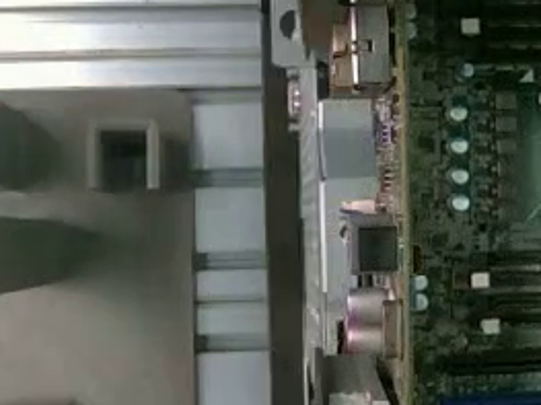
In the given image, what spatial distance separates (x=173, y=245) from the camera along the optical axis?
390 millimetres

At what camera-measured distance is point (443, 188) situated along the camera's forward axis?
0.38 m

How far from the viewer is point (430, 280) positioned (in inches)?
14.71

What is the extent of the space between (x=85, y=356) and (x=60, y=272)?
0.04 metres

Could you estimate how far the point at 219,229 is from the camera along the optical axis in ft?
1.30

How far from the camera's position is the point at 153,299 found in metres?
0.39

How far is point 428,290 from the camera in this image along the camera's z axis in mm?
374

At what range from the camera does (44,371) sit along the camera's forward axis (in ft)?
1.27

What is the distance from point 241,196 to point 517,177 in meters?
0.13

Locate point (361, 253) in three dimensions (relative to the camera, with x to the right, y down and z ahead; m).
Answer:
(0.017, 0.010, 0.148)

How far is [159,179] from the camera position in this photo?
0.35m

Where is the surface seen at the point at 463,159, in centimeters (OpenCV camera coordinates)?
(9.1, -2.0, 37.5)

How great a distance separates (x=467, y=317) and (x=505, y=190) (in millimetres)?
62

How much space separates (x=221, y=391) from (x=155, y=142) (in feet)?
0.41

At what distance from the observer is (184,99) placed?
0.39m

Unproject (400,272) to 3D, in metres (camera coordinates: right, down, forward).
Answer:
(0.023, 0.013, 0.144)

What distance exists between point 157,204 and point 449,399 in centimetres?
16.6

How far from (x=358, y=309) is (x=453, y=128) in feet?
0.80
